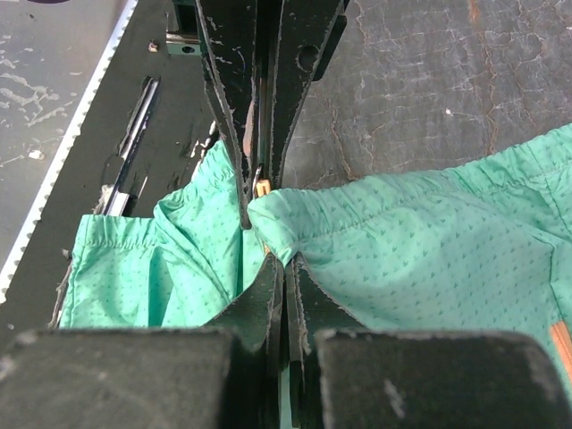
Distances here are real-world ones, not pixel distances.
From the spot at (144,167) to the spot at (218,238) it is 0.12 m.
From where the picture was taken, the spot at (144,167) is about 0.30 m away.
Between the spot at (286,222) and the spot at (461,312), the one that lies farther from the camera is the spot at (461,312).
The range from the camera to the spot at (218,238) is 0.22 m.
Of the spot at (407,240) and the spot at (102,66), the more remote from the camera is the spot at (102,66).
In camera coordinates, the spot at (539,331) has a depth of 0.19 m.
The spot at (286,222) and the spot at (539,331) sit about 0.15 m from each other.
